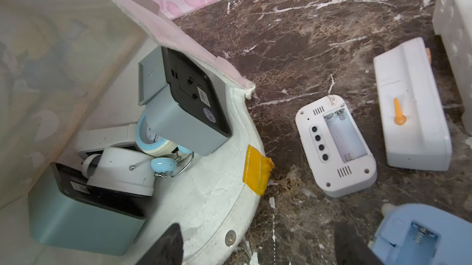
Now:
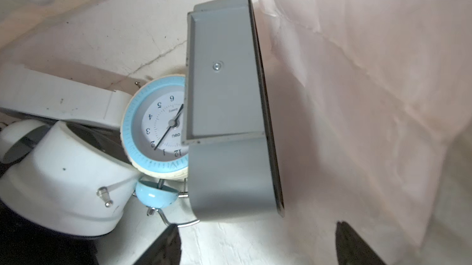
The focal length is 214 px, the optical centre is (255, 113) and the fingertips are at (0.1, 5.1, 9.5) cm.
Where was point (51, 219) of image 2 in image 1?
[112, 185]
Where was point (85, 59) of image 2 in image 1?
[114, 121]
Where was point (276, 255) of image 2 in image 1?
[231, 160]
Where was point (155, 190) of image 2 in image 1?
[159, 159]
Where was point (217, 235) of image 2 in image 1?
[201, 171]
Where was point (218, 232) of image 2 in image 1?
[202, 169]
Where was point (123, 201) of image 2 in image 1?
[148, 175]
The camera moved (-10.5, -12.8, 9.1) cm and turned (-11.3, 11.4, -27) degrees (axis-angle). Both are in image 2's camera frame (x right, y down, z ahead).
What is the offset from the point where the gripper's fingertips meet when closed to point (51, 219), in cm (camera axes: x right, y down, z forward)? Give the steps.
In image 1: (112, 185)
Lens distortion: small
Without the rotation = (112, 185) rotated by (11.3, -11.4, 27) degrees = (33, 56)
Disparity in y = 56 − 219 = -163 px
Pixels from centre = 56 − 113 = -57 px
Depth = (focal length × move down − pixels from centre × move ahead) / disparity = (214 × (-12.8) − (-57) × 9.1) / (-163) = (-2739.2 − (-518.7)) / (-163) = -2220.5 / (-163) = 13.6 cm
Right of the camera ≈ -13.0 cm
Down from the camera ≈ 6.3 cm
Offset = (right, down, depth) − fingertips = (-13.0, 6.3, 13.6) − (0.1, 5.1, 9.5) = (-13.1, 1.2, 4.1) cm
Between the fingers? no
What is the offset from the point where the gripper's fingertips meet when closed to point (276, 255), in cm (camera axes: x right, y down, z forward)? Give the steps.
In image 1: (231, 160)
Lens distortion: small
Without the rotation = (231, 160) rotated by (11.3, -11.4, 27) degrees = (179, 93)
Disparity in y = 93 − 255 = -162 px
Pixels from centre = 93 − 113 = -20 px
Depth = (focal length × move down − pixels from centre × move ahead) / disparity = (214 × (-12.8) − (-20) × 9.1) / (-162) = (-2739.2 − (-182)) / (-162) = -2557.2 / (-162) = 15.8 cm
Right of the camera ≈ 1.5 cm
Down from the camera ≈ 9.9 cm
Offset = (right, down, depth) − fingertips = (1.5, 9.9, 15.8) − (0.1, 5.1, 9.5) = (1.4, 4.8, 6.3) cm
Between the fingers? no
